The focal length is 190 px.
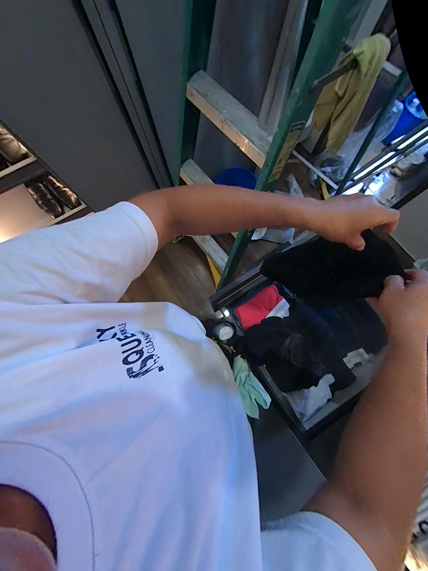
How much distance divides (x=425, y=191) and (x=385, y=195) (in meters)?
0.480

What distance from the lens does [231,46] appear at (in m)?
0.690

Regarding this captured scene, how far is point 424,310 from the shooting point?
0.248m

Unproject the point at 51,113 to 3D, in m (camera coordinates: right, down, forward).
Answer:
(-0.663, -0.697, 0.782)

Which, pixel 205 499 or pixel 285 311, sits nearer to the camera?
pixel 205 499

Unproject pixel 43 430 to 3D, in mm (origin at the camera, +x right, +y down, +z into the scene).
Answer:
(-111, 94, 125)

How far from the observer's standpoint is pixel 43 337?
149mm

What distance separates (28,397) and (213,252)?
1015mm

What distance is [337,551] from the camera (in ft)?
0.536

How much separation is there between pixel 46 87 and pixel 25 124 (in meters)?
0.415

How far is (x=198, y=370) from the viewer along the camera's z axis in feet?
0.927

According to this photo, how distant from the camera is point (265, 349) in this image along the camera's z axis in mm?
596

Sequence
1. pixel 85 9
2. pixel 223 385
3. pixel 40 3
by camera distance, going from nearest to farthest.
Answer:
pixel 223 385
pixel 40 3
pixel 85 9

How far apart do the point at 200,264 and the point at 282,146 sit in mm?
999

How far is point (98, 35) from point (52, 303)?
0.799 meters

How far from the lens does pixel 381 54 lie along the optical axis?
1.369ft

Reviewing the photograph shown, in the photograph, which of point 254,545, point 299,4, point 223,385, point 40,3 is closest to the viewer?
point 254,545

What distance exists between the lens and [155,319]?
30.1 cm

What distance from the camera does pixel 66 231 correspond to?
0.186 meters

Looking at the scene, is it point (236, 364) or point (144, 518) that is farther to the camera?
point (236, 364)

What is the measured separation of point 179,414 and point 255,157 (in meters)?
0.672

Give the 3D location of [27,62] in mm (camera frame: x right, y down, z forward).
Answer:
(-542, -647, 558)

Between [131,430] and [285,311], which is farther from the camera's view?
[285,311]
